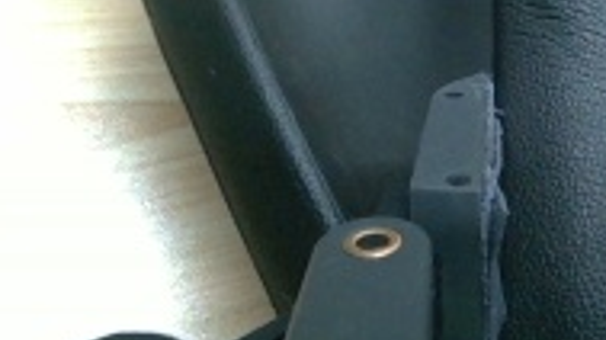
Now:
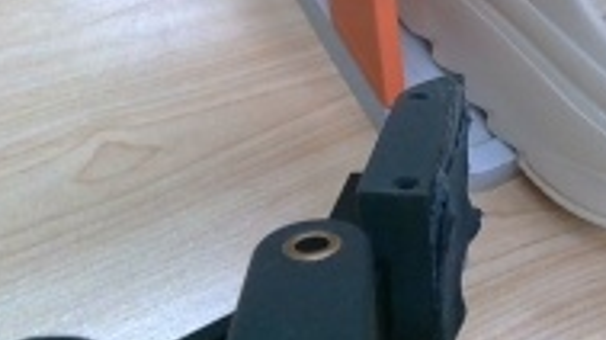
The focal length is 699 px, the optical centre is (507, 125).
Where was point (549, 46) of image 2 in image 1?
out of view
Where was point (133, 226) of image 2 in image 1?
hidden
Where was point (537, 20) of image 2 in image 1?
out of view
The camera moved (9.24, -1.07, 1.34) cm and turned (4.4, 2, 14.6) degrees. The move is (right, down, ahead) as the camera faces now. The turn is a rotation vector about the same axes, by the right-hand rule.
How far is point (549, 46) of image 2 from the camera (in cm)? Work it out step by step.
In image 1: out of view, so can't triangulate
Depth by eye ≈ 19.4 cm
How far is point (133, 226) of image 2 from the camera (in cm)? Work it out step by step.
In image 1: hidden, so can't triangulate
Depth by eye ≈ 18.1 cm
